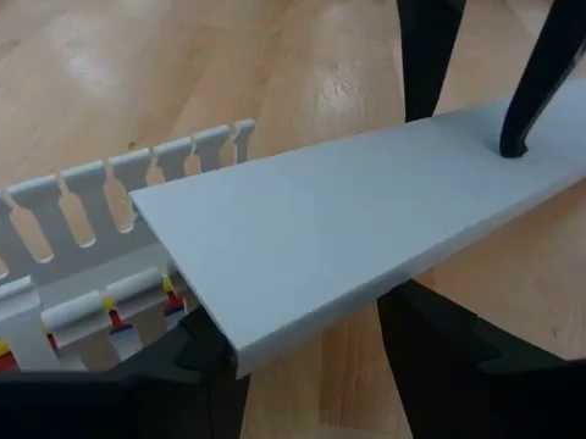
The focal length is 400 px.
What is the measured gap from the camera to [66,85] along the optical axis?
0.761ft

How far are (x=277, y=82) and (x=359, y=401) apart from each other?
201 mm

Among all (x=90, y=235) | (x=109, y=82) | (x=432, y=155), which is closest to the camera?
(x=432, y=155)

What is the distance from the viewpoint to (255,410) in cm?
11.9

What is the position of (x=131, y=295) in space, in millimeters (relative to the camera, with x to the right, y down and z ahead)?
(-42, 20, 99)

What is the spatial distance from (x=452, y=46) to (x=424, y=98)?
20 millimetres

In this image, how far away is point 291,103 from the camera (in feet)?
0.79

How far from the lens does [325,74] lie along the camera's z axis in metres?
0.27

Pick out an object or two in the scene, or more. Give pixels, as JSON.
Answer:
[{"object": "slotted channel", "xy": [68, 212]}]

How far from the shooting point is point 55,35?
276mm

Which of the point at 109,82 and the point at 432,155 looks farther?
the point at 109,82

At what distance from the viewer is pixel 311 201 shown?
0.10m

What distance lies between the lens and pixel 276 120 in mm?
227

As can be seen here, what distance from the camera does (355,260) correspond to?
0.279 ft

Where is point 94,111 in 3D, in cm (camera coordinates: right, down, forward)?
(-11.1, -6.1, 21.7)

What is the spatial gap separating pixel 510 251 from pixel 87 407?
0.591 ft

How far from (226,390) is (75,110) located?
0.21 m

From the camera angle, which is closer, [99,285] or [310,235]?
[310,235]
